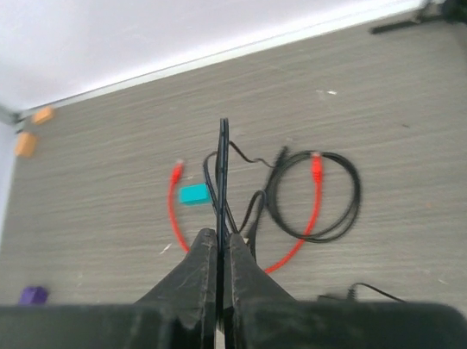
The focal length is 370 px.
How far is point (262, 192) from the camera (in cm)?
55.9
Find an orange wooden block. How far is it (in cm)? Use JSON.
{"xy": [27, 139], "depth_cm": 81.1}
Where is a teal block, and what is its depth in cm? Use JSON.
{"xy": [192, 193], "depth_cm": 58.3}
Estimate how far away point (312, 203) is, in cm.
52.4
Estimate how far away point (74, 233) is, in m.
0.70
